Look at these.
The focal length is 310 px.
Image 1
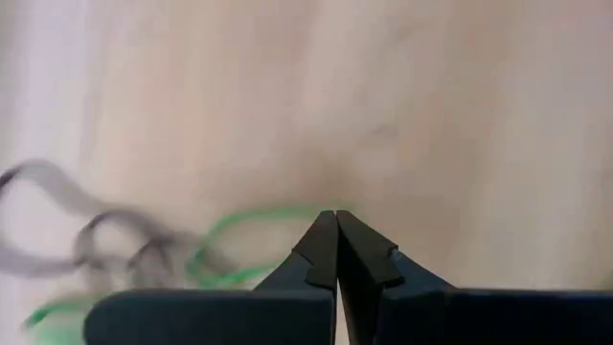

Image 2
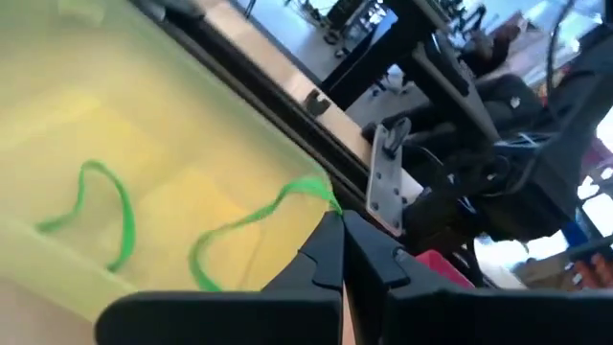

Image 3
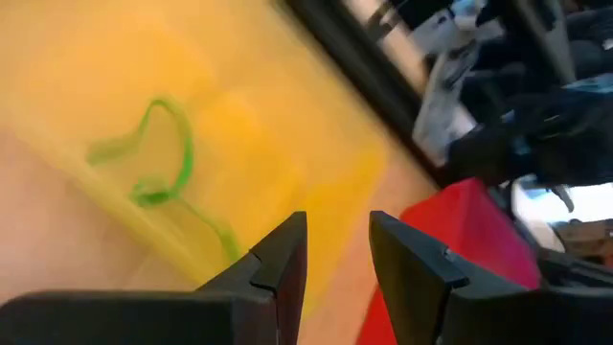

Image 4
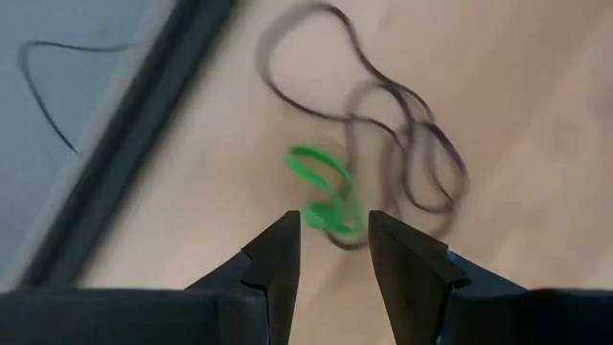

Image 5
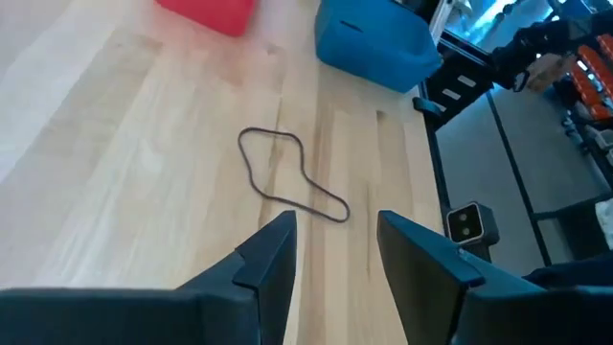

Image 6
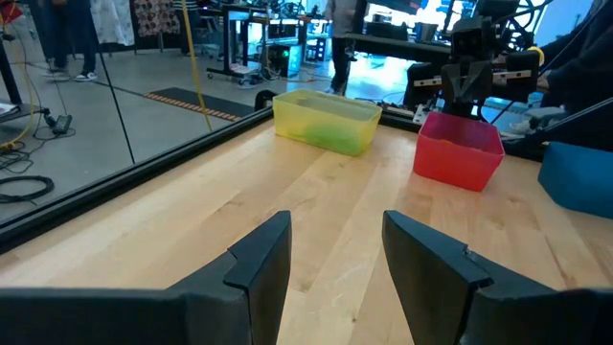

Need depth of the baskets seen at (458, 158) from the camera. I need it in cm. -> 47.3
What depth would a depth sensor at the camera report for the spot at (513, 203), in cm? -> 43.1
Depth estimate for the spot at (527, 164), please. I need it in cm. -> 56.2
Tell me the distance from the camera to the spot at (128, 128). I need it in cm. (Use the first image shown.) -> 14.8
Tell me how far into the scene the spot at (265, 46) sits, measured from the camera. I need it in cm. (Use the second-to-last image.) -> 41.4
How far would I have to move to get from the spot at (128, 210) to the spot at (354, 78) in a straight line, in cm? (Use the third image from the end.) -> 13.1
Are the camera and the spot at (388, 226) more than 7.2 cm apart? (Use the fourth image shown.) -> yes
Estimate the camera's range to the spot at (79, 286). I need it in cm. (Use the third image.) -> 14.0
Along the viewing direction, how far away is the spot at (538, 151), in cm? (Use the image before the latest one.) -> 248.5
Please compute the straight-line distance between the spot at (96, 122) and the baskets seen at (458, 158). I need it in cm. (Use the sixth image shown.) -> 271.7
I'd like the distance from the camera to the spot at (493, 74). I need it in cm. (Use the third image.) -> 110.5
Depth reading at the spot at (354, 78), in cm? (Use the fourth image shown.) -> 15.3
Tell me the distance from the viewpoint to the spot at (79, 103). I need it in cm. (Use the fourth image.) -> 13.8
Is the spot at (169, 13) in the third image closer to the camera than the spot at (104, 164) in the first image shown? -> no
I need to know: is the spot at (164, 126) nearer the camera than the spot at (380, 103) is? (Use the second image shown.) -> yes
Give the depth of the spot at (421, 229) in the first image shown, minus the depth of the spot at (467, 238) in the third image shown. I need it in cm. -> -10.7
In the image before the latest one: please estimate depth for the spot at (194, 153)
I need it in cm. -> 29.2
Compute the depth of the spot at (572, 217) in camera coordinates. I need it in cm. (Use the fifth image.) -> 193.5
